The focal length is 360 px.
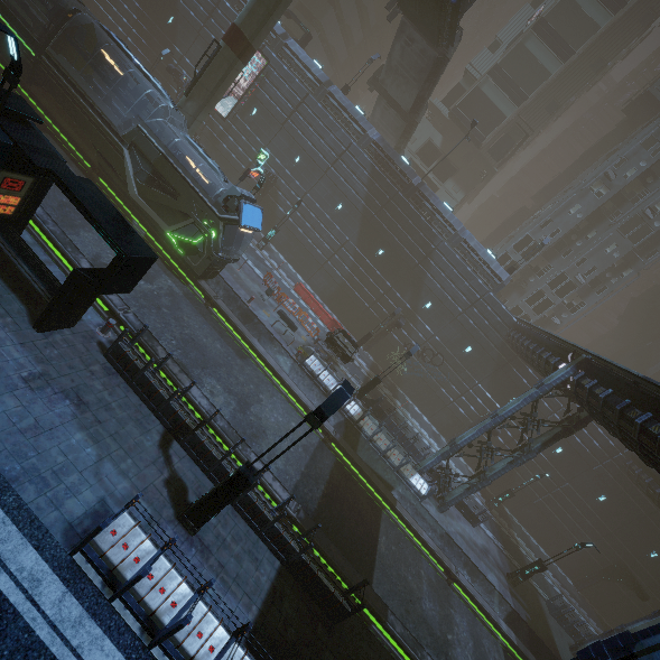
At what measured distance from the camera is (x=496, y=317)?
1266 inches

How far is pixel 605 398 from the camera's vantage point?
1552cm

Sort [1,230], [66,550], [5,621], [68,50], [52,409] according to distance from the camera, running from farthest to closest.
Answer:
[68,50] > [1,230] > [52,409] > [66,550] > [5,621]

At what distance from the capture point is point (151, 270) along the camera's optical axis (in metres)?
18.3

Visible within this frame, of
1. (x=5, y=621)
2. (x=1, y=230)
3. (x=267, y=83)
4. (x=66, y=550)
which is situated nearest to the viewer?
(x=5, y=621)

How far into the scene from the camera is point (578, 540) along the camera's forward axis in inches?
1329

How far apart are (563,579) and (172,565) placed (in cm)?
3924

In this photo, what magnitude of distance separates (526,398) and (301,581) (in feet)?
51.2

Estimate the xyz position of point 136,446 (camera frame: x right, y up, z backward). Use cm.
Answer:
(-535, -322, -969)

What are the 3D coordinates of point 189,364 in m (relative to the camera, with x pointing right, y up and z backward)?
(-6.15, -1.53, -15.52)

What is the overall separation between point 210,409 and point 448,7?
2797 cm

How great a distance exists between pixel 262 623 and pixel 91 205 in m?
11.5

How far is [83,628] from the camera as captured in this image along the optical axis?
641cm

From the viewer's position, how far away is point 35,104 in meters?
20.5

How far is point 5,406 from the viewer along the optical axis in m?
7.92

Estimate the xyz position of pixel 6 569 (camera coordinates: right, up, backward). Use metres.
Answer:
(-5.76, -4.27, -6.16)

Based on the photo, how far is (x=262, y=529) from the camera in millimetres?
10628

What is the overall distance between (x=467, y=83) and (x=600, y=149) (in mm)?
23382

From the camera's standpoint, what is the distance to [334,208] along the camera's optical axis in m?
34.0

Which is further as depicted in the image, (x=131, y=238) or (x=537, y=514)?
(x=537, y=514)

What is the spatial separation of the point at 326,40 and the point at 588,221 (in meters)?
41.3

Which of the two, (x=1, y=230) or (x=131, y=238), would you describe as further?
(x=1, y=230)
